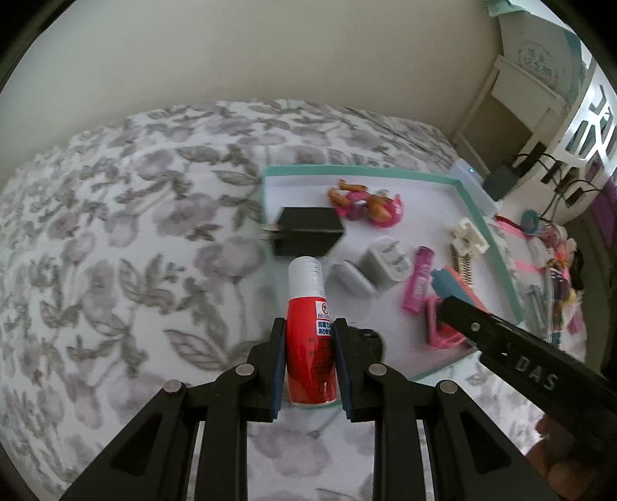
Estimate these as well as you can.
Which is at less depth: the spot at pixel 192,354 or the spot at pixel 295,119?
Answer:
spot at pixel 192,354
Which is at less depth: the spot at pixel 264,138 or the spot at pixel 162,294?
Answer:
spot at pixel 162,294
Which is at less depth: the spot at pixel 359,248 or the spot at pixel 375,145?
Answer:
spot at pixel 359,248
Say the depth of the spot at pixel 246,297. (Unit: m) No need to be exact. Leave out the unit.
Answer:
0.20
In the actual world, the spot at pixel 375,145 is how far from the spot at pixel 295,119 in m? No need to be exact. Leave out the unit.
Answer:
0.14
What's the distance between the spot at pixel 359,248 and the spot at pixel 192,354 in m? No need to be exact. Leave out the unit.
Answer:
0.19
